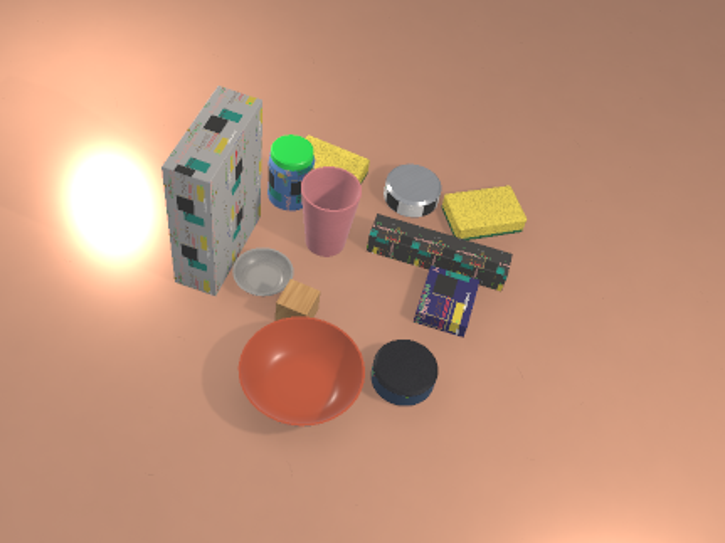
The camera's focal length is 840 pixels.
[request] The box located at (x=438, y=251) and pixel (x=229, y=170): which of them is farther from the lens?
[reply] the box located at (x=438, y=251)
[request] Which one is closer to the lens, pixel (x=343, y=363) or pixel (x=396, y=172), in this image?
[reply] pixel (x=343, y=363)
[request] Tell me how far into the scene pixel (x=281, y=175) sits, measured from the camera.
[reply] 1.195 meters
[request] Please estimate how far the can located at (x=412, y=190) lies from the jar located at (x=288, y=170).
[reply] 0.195 meters
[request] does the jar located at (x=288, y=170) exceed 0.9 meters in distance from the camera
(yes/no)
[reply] yes
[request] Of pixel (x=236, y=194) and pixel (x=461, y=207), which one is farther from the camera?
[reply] pixel (x=461, y=207)
